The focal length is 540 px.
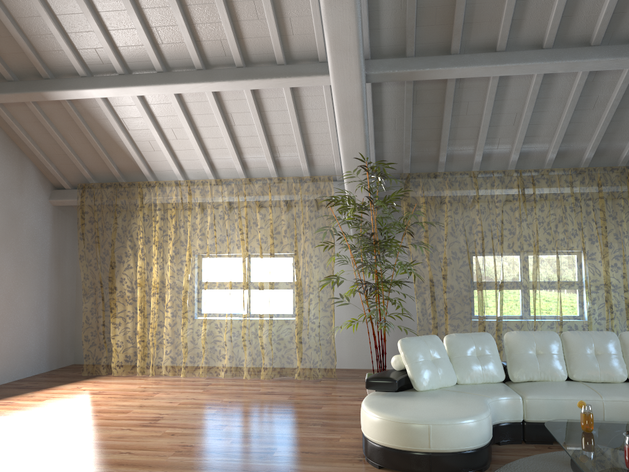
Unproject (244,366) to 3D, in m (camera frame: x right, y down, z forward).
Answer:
(-1.72, 3.19, 13.30)

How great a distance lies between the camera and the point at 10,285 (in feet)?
22.3

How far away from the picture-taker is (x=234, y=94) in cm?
599

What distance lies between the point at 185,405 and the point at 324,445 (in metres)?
1.89

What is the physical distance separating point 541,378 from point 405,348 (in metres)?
1.21

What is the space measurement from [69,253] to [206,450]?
5088mm

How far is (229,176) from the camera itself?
7302mm

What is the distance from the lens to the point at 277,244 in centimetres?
1468

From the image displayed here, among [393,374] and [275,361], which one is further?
[275,361]

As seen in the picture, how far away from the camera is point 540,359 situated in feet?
15.1

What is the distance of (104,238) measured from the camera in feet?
54.3

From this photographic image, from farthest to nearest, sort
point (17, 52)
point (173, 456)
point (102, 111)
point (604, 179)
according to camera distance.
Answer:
point (604, 179)
point (102, 111)
point (17, 52)
point (173, 456)

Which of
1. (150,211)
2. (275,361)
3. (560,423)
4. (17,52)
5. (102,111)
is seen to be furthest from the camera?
(150,211)

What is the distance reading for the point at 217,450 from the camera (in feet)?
13.4

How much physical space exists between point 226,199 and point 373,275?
951 centimetres

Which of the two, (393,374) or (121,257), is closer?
(393,374)

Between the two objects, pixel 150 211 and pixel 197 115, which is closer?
pixel 197 115

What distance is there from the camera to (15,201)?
272 inches

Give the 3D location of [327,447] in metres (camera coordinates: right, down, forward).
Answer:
(0.10, 1.60, 4.11)

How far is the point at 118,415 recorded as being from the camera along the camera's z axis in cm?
510

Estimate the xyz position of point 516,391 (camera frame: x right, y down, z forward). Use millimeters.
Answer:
(1630, 1254, 4386)

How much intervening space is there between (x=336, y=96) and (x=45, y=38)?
9.84 ft

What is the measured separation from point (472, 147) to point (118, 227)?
514 inches
